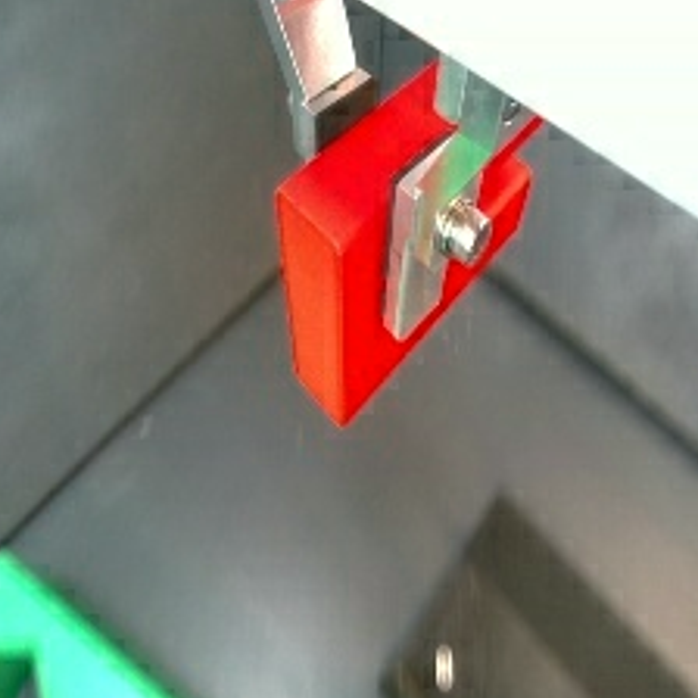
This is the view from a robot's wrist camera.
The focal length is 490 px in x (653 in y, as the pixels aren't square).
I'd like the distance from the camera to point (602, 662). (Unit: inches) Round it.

10 in.

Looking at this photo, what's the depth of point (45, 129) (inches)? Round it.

12 in.

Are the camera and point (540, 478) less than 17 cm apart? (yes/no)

No.

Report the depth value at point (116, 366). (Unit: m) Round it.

0.32 m.

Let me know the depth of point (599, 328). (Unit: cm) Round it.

34 cm.

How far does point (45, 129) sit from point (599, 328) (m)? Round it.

0.37 m.

